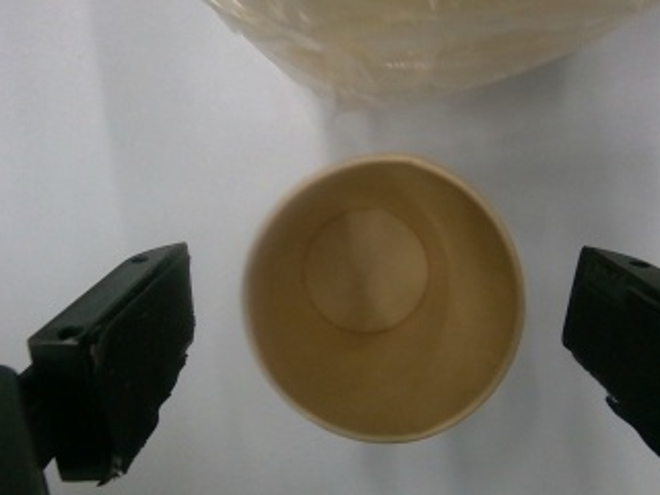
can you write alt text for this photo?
a robot gripper's view looking down into an empty tan cup on a white surface.
What depth would a depth sensor at the camera report for pixel 634,291? A rough figure will do. Write numbers in words.
Seven centimetres.
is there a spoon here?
no, there's no spoon
Any idea how far the cup seen at 384,298 is from pixel 139,417? A rough figure will do. Write numbers in words.
Thirteen centimetres.
What's the distance to the cup seen at 384,298 from the camera position? A rough figure will do. Write numbers in words.
Nineteen centimetres.
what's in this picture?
an empty tan cup seen from above on a white surface, with black gripper fingers on either side and something wrapped in clear plastic at the top.
